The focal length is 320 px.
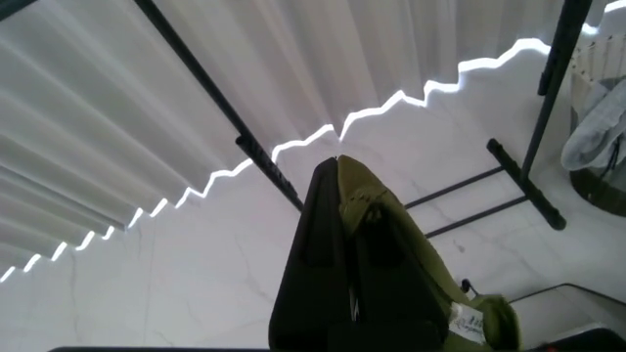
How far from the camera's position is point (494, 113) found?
4.444 ft

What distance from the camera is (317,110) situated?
1515 mm

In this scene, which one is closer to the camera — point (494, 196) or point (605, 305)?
point (605, 305)

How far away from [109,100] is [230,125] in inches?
18.88

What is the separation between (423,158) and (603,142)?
659mm

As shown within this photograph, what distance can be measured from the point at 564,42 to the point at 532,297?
0.585 meters

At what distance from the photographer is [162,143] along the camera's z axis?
1.452 metres

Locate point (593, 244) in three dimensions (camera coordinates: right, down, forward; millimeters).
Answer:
(876, 211, 985)

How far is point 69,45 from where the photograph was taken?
1049mm

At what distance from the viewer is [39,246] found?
178.2 cm

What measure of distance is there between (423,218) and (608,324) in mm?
597

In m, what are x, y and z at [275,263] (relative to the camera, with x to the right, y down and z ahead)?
(-0.158, 0.367, 1.354)

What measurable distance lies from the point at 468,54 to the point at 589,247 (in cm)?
93.0

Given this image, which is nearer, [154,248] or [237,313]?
[237,313]

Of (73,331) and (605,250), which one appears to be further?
(73,331)

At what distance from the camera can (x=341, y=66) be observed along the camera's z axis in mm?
1359

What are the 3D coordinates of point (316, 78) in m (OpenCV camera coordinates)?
(0.017, -0.422, 1.355)

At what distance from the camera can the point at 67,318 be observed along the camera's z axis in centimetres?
159.1

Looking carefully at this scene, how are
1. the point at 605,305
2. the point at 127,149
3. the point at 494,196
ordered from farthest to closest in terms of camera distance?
the point at 127,149 > the point at 494,196 > the point at 605,305

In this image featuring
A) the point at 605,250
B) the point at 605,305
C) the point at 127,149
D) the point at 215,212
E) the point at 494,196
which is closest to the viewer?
the point at 605,305

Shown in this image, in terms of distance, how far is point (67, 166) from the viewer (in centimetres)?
139.5

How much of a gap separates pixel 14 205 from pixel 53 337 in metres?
0.681

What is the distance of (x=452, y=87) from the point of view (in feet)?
4.902
